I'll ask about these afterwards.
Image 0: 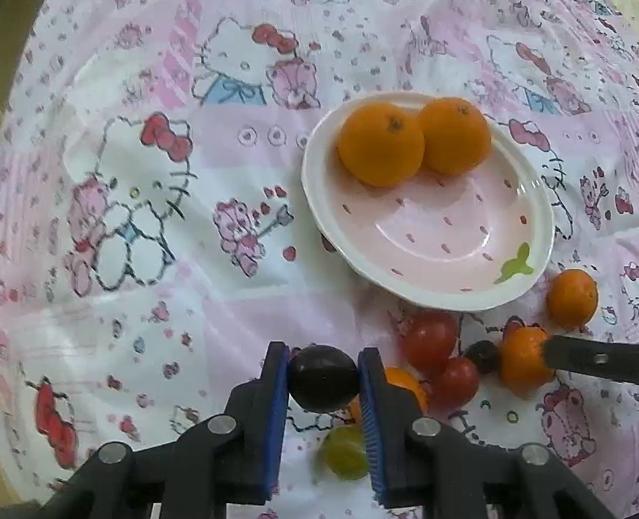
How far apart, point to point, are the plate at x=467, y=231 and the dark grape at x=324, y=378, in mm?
201

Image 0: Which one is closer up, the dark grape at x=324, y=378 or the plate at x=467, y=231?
dark grape

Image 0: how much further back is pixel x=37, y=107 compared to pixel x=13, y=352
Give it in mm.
52

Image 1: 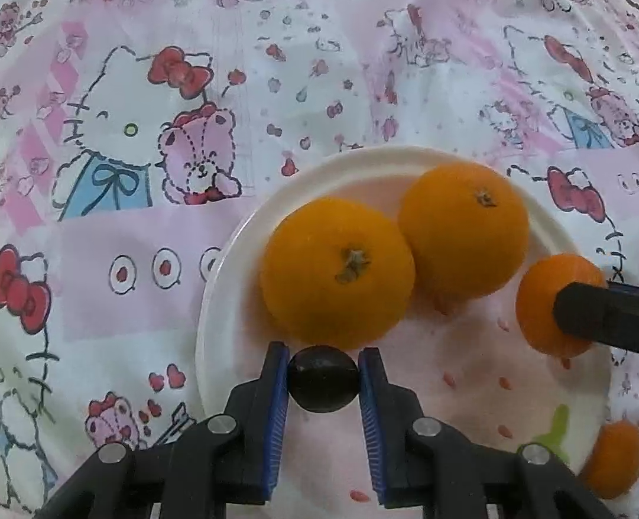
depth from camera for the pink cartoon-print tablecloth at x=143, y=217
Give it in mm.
163

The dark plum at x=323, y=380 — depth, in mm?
108

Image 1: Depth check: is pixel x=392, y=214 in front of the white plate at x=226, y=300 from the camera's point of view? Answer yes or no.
no

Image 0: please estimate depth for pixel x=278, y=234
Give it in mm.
234

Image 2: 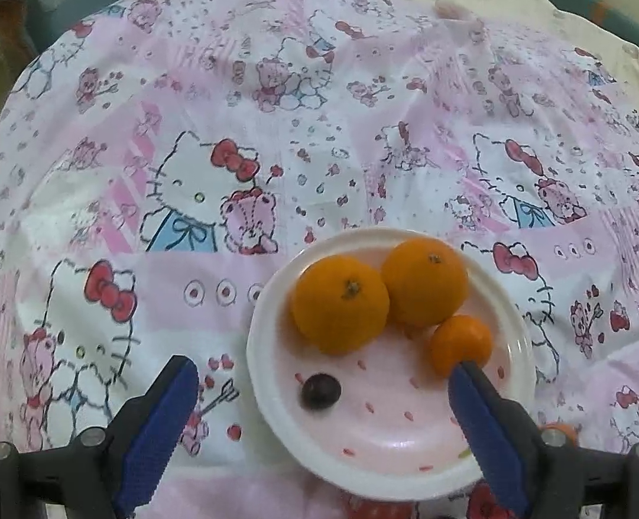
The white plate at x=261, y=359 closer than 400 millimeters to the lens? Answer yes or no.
yes

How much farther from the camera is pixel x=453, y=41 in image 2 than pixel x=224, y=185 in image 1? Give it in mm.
277

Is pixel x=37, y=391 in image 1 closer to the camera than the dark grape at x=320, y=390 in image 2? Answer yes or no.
yes

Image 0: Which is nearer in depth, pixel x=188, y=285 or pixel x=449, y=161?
pixel x=188, y=285

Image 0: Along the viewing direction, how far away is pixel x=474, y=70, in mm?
336

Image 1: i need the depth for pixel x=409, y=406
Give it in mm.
88

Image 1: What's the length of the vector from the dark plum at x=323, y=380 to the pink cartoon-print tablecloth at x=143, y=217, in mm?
118

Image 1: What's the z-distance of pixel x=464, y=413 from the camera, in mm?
155

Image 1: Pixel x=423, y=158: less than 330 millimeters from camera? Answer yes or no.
yes

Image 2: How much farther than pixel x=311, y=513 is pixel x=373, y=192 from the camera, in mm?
131

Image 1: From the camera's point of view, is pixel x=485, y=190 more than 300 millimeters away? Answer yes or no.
no

